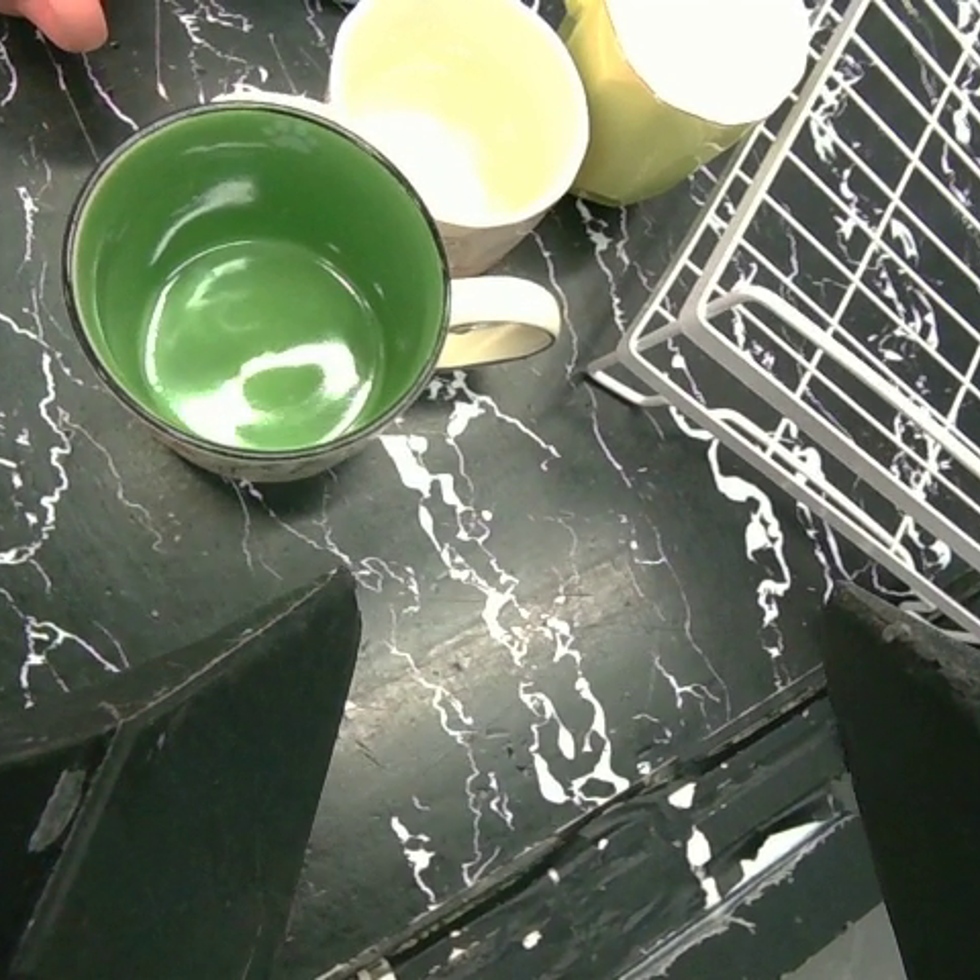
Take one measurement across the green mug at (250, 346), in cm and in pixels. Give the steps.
Actual span ≈ 10.2 cm
Opposite edges: (170, 445), (395, 170)
Apparent span = √((395 - 170)² + (445 - 170)²) = 355 px
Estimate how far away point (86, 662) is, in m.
0.294
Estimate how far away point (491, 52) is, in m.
0.287
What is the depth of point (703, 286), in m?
0.275
